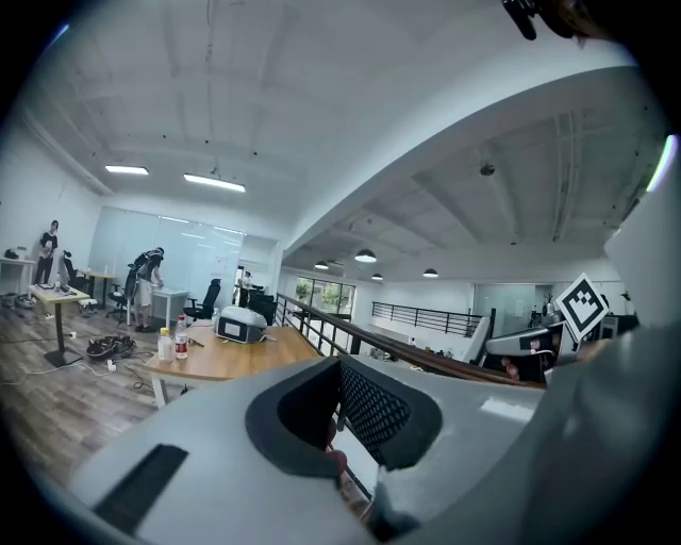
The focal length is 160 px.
[request] Estimate, in the real 3D scene, the distance from the point at (364, 336) to the point at (378, 299).
A. 11.28 m B. 7.49 m
[reply] B.
[request] Looking at this photo, what's the depth of the point at (378, 299)?
A. 3.00 m B. 4.20 m C. 8.24 m D. 5.88 m
[reply] C.
[request] At what distance from the camera does the point at (364, 336) appear?
A. 0.16 m B. 1.02 m C. 0.56 m D. 0.30 m
[reply] B.
[request] what is distance of the point at (271, 327) to the camera
A. 5.84 m B. 3.03 m C. 1.57 m D. 11.25 m
[reply] C.
[request] Tell me if the point at (233, 191) is nearer to the camera than 1 m.
A. No B. Yes
[reply] A.
[request] I need to know: is the point at (467, 231) over 1.8 m from the camera?
A. No B. Yes
[reply] B.
[request] what is distance of the point at (408, 186) to the camera
A. 4.45 m B. 3.17 m
[reply] B.
[request] What's the distance to the point at (481, 311) from the camera position?
A. 4.92 m B. 9.54 m C. 18.48 m
[reply] A.
